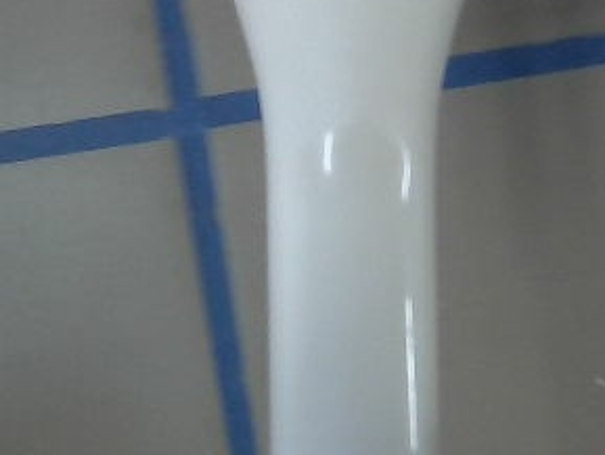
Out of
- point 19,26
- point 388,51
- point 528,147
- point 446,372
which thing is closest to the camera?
point 388,51

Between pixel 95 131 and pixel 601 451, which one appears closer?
pixel 95 131

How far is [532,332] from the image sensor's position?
0.324 m

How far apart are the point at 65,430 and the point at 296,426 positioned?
216 millimetres

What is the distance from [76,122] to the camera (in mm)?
290

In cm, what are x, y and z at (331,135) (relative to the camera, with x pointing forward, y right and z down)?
(12.7, 0.4, -1.2)

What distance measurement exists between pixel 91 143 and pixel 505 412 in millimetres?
165

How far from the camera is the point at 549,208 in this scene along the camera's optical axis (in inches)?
12.15

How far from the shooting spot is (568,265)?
316 millimetres

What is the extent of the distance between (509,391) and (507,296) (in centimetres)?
3.5

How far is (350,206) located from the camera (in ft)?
0.419

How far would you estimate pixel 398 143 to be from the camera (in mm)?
128

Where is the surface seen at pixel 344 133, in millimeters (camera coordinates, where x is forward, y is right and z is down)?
(127, 5, -12)

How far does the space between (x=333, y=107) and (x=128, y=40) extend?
17.0 centimetres

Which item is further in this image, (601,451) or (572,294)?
(601,451)

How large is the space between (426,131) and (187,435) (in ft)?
0.733

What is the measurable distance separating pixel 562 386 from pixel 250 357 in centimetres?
10.6

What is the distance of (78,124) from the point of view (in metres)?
0.290

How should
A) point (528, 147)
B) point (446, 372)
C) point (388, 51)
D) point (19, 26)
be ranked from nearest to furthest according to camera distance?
point (388, 51) < point (19, 26) < point (528, 147) < point (446, 372)

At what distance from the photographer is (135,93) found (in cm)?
28.8

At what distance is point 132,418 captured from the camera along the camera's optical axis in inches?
12.91

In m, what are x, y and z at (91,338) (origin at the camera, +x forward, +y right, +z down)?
(0.316, -0.069, 0.036)

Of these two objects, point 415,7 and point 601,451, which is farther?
point 601,451
